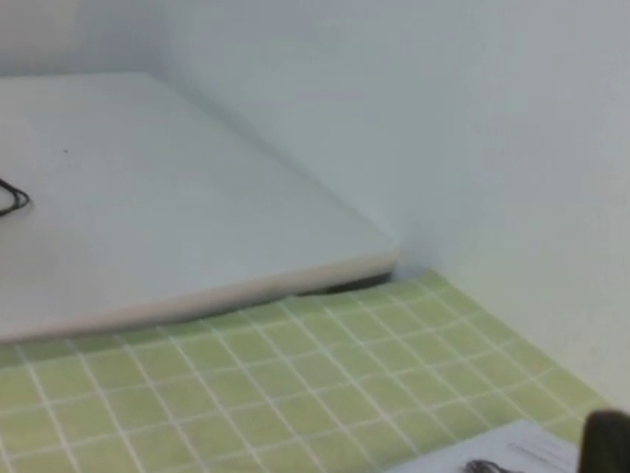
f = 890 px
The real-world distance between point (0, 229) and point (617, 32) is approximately fifty-nine centimetres.
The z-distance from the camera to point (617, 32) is seventy-two centimetres.
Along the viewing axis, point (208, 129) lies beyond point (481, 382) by forty-five centimetres.
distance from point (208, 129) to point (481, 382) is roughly sixty centimetres
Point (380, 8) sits ninety-five centimetres from the camera.
